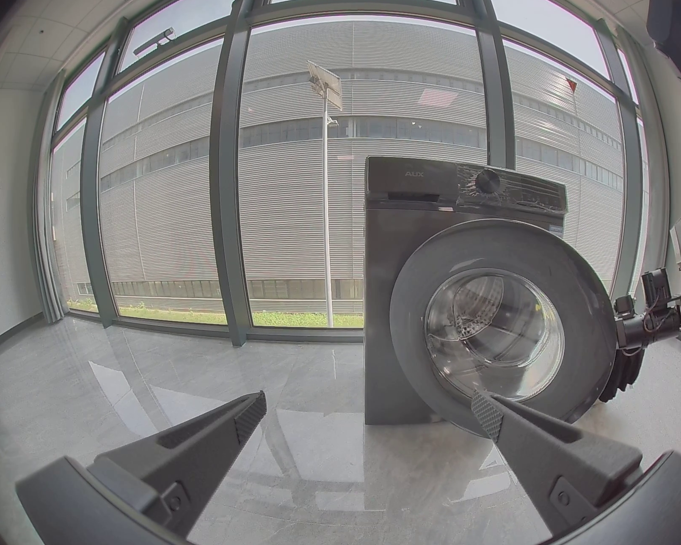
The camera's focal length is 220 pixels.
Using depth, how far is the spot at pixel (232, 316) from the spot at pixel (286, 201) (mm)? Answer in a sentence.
Measured in 3D, the distance from the spot at pixel (232, 316) to the spot at pixel (286, 201) is 700 millimetres.
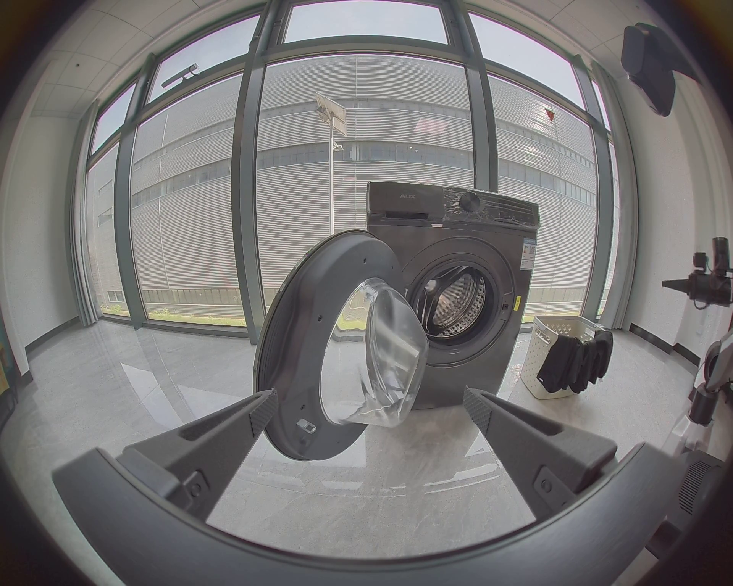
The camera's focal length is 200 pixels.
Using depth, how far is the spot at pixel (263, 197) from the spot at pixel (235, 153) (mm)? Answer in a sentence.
Measured in 3D, the distance from the spot at pixel (263, 197) to the spot at pixel (235, 153) is 322 millimetres.
